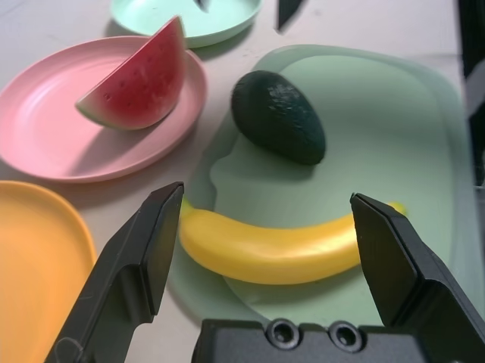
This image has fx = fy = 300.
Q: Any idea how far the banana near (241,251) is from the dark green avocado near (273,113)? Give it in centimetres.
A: I get 10.9 cm.
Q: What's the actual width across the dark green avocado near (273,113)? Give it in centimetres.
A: Around 5.3 cm across.
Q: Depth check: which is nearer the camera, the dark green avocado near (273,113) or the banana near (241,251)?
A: That's the banana.
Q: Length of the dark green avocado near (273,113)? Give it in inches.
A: I'd put the dark green avocado near (273,113) at 3.5 in.
